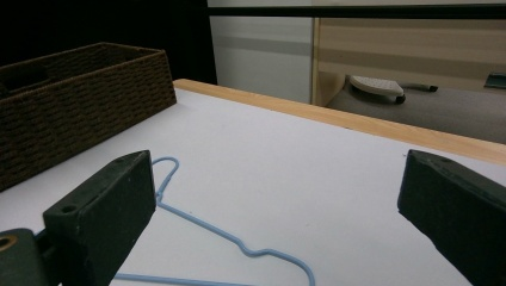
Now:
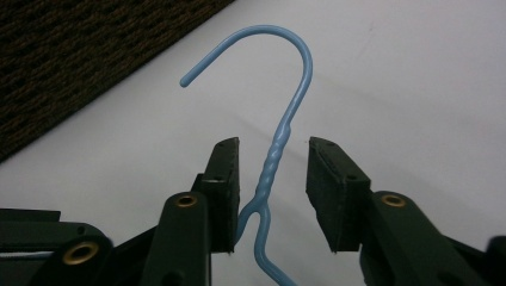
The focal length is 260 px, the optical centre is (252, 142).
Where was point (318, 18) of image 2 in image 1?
[201, 121]
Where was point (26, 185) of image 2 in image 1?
[20, 201]
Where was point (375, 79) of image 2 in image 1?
[217, 146]
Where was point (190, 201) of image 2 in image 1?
on the gripper
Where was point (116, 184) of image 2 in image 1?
hidden
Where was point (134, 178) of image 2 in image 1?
hidden
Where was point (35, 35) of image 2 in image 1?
[48, 123]
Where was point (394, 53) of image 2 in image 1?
[229, 136]
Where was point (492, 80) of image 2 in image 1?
[261, 145]
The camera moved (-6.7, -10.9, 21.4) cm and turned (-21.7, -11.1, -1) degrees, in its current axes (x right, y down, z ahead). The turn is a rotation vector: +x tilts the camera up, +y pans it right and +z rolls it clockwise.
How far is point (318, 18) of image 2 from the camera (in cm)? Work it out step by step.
Same point in image 1: (201, 121)
Lens distortion: small
Without the rotation = (201, 121) rotated by (21.7, 11.1, 1) degrees = (251, 14)
Shift in x = 251 - 318 = -67 px
Pixels from centre = 251 - 252 = -1 px
Depth = (focal length * move right - pixels from centre * move ahead) / shift = (260 * (-6.7) - (-1) * 21.4) / (-67) = (-1742 - (-21.4)) / (-67) = -1720.6 / (-67) = 25.7 cm
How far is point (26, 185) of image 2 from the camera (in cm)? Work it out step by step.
Same point in image 1: (20, 201)
Lens distortion: small
Without the rotation = (20, 201) rotated by (21.7, 11.1, 1) degrees = (99, 97)
Shift in y = 97 - 185 = -88 px
Pixels from centre = 97 - 142 = -45 px
Depth = (focal length * move down - pixels from centre * move ahead) / shift = (260 * (-10.9) - (-45) * 21.4) / (-88) = (-2834 - (-963)) / (-88) = -1871 / (-88) = 21.3 cm
